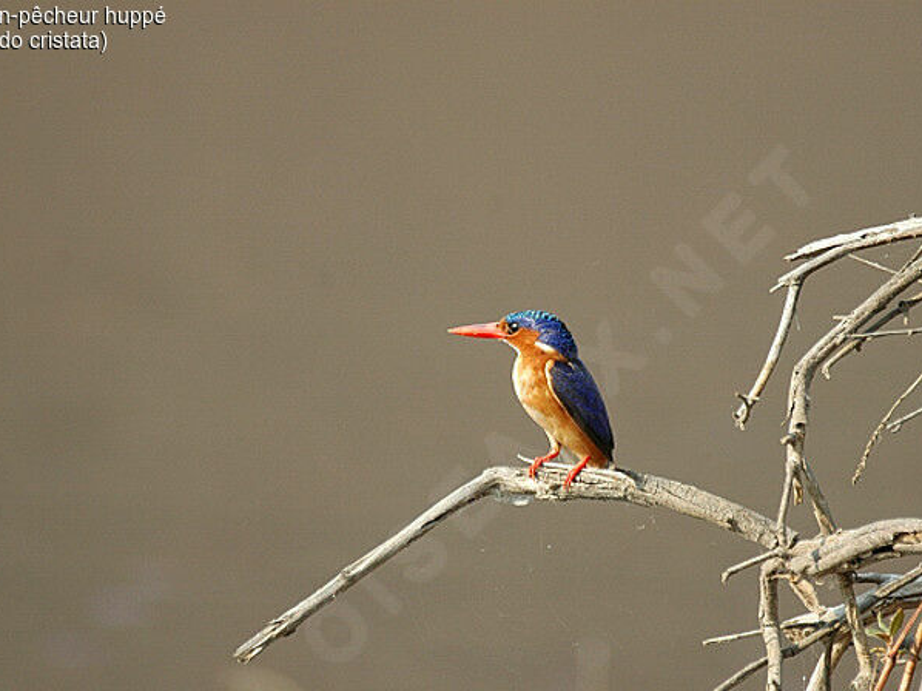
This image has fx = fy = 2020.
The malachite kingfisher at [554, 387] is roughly 4 cm across.
